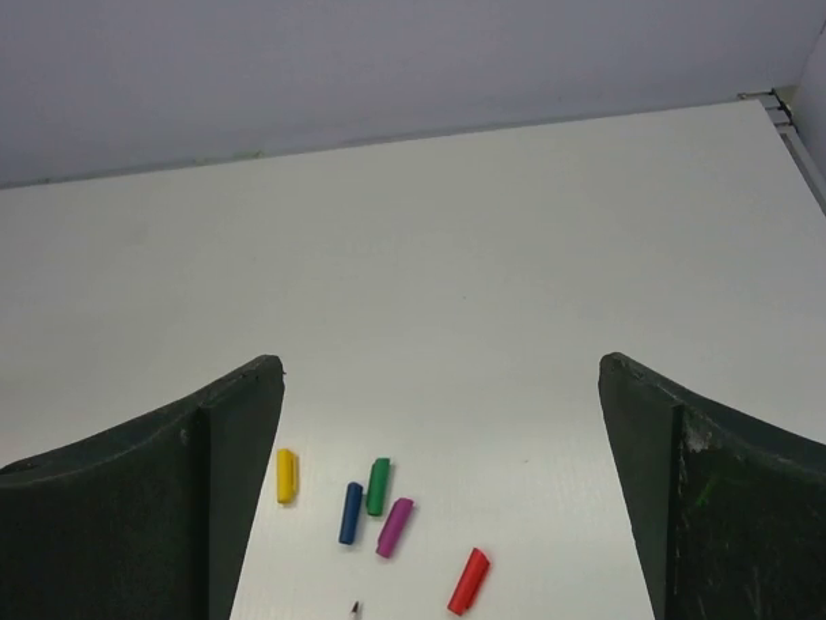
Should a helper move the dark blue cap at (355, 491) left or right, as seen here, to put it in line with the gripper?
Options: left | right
right
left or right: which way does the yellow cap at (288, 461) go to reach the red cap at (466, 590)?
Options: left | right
right
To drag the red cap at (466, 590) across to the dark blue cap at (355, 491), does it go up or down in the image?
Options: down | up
up
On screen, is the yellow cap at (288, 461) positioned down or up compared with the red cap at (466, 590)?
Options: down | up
up
